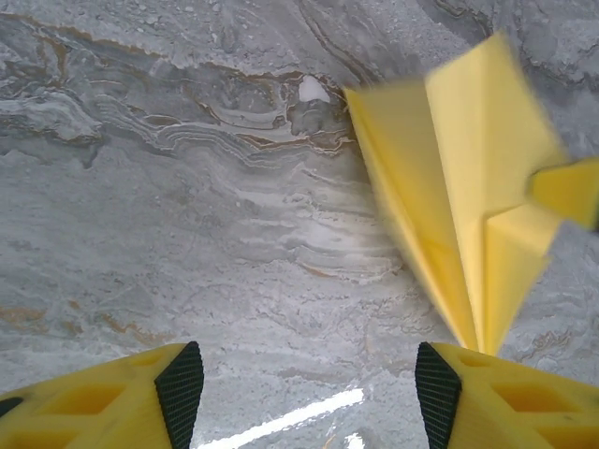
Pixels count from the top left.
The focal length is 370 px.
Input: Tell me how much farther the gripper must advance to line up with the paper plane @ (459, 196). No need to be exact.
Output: 12 cm
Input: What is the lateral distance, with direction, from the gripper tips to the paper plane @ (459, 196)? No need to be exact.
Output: right: 8 cm
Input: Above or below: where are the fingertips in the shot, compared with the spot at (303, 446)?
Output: above
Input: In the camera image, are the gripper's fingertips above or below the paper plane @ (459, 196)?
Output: below
